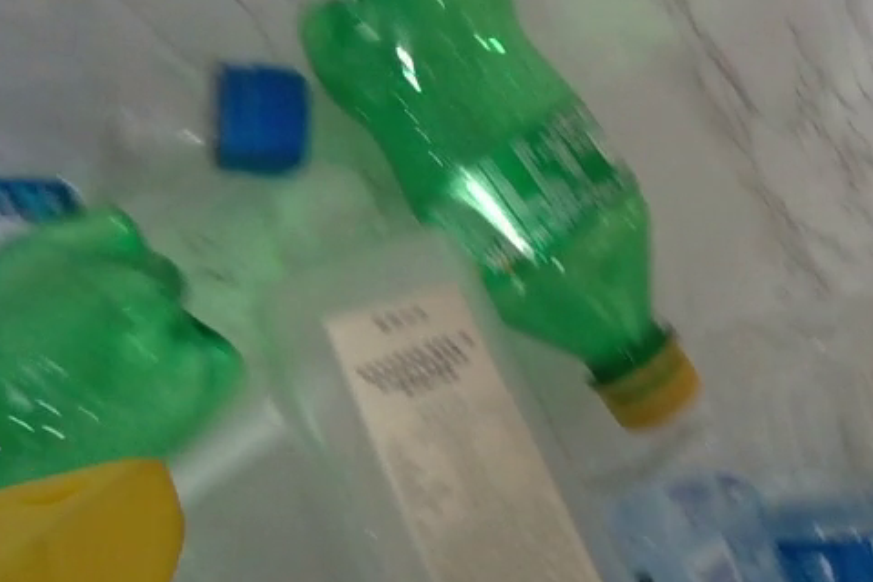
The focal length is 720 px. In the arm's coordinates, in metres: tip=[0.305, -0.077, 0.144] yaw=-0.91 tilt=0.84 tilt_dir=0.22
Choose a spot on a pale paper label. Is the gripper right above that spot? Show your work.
Pale paper label: pixel (440, 464)
Spot straight below the gripper: (407, 475)
Offset right in the image ≈ 0.007 m
Offset up in the image ≈ 0.002 m
Image right, in the arm's axes = (cos(yaw), sin(yaw)) = (cos(-0.91), sin(-0.91)) = (0.614, -0.790)
Image up, in the arm's axes = (-sin(yaw), cos(yaw)) = (0.790, 0.614)
Move = offset right × image right + offset up × image up = 0.007 × (0.614, -0.790) + 0.002 × (0.790, 0.614) = (0.006, -0.004) m
Target = tip + move = (0.305, -0.077) + (0.006, -0.004) = (0.311, -0.081) m
Length of the move = √(0.006² + (-0.004)²) = 0.007 m
Lined up (within 0.02 m)? 0.007 < 0.02, so yes
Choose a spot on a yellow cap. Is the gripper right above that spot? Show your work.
Yellow cap: pixel (647, 382)
Spot straight below the gripper: (407, 475)
Offset right in the image ≈ 0.079 m
Offset up in the image ≈ 0.026 m
Image right, in the arm's axes = (cos(yaw), sin(yaw)) = (cos(-0.91), sin(-0.91)) = (0.614, -0.790)
Image up, in the arm's axes = (-sin(yaw), cos(yaw)) = (0.790, 0.614)
Move = offset right × image right + offset up × image up = 0.079 × (0.614, -0.790) + 0.026 × (0.790, 0.614) = (0.069, -0.046) m
Target = tip + move = (0.305, -0.077) + (0.069, -0.046) = (0.374, -0.123) m
Length of the move = √(0.069² + (-0.046)²) = 0.083 m
Lined up (within 0.02 m)? 0.083 ≥ 0.02, so no
